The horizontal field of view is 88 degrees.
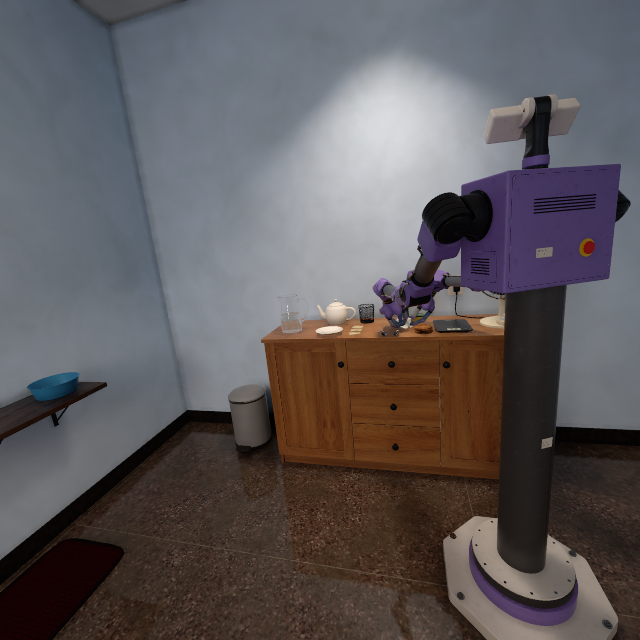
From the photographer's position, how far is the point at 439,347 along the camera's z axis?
162.7 cm

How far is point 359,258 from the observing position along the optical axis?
201.1 centimetres

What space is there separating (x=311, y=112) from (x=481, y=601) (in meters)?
2.343

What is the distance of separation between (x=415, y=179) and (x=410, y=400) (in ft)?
3.936

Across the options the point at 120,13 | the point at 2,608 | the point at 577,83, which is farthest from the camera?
the point at 120,13

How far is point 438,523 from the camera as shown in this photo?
150.5 centimetres

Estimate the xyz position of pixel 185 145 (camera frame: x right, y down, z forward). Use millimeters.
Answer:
(-855, -1109, 2106)

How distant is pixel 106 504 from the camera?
5.974ft

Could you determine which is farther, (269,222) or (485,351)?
(269,222)

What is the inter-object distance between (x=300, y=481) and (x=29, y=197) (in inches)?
77.75

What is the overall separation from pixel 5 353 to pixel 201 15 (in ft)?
6.772

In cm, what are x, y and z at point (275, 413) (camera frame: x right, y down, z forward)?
(-25.9, 54.5, 193.1)

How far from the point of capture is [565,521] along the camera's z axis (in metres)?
1.454

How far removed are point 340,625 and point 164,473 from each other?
1.364 metres

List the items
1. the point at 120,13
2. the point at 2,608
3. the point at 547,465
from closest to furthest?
the point at 547,465, the point at 2,608, the point at 120,13

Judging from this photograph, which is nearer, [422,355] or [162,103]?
[422,355]

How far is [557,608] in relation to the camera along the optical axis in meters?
1.044

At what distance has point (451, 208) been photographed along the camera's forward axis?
855mm

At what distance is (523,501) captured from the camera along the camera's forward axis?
1.063 metres

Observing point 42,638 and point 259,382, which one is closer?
point 42,638

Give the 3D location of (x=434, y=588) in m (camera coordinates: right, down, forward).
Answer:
(0.426, 0.998, 1.232)

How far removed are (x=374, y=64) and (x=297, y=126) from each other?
0.505 m

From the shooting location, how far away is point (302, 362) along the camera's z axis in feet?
5.960
